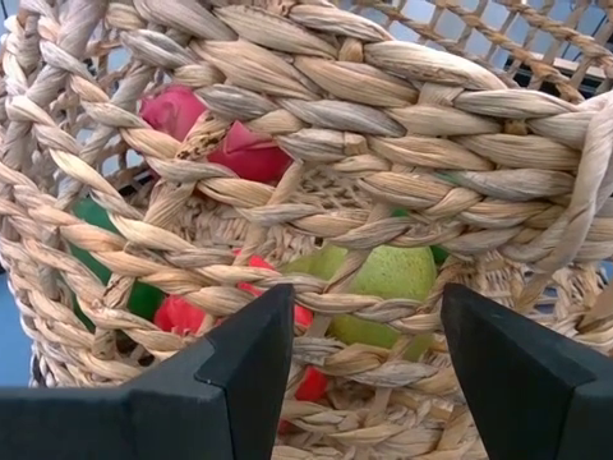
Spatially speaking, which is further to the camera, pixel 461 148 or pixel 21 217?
pixel 21 217

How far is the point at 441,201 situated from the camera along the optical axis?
0.304 ft

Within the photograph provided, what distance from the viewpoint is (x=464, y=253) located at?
0.324ft

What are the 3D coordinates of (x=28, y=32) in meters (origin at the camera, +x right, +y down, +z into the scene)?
(-0.081, -0.058, 0.124)

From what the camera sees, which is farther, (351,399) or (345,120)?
(351,399)

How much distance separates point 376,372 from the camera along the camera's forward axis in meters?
0.111

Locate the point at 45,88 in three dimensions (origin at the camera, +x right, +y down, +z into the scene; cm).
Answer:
(-7.5, -4.0, 12.1)

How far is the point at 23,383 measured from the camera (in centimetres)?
22.7

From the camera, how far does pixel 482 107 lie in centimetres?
8.5

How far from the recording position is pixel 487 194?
0.092 m

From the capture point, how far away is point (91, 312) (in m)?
0.127

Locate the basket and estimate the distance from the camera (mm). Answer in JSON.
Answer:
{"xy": [362, 307], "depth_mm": 106}

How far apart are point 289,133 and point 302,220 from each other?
21mm

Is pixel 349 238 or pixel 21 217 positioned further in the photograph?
pixel 21 217

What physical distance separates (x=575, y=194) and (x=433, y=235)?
0.031m

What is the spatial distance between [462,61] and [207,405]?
0.080 m

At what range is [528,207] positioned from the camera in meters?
0.092

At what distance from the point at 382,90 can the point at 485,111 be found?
22 millimetres
